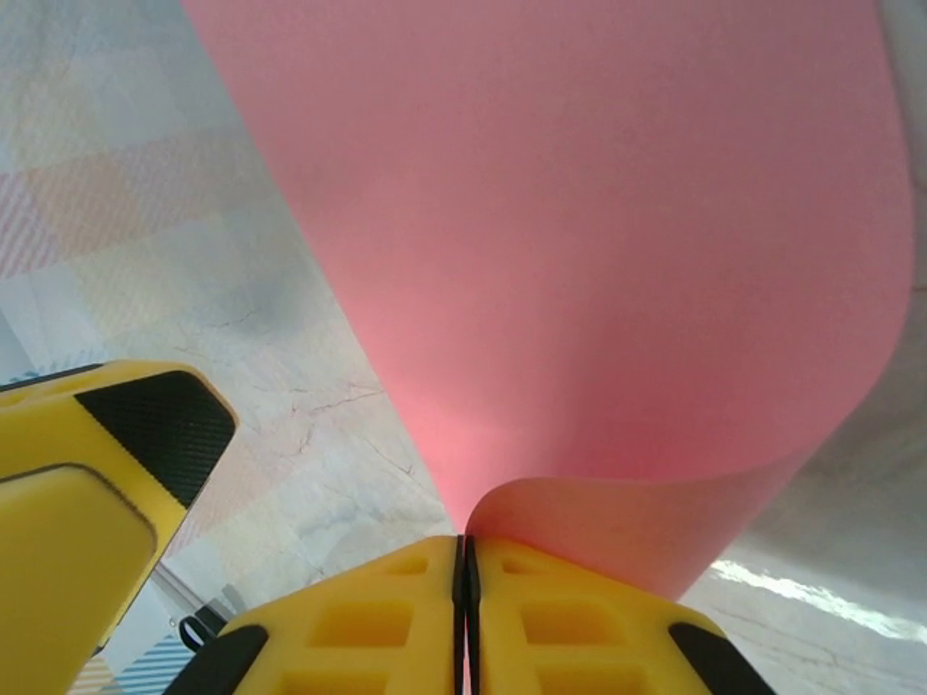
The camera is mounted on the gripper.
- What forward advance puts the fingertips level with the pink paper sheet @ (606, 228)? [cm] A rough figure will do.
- The pink paper sheet @ (606, 228): 1 cm.
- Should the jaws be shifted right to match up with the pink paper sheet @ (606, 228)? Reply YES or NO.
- YES
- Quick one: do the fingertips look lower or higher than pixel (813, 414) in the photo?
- In the photo, the fingertips appear lower than pixel (813, 414).
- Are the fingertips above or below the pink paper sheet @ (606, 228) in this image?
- The fingertips appear below the pink paper sheet @ (606, 228) in the image.
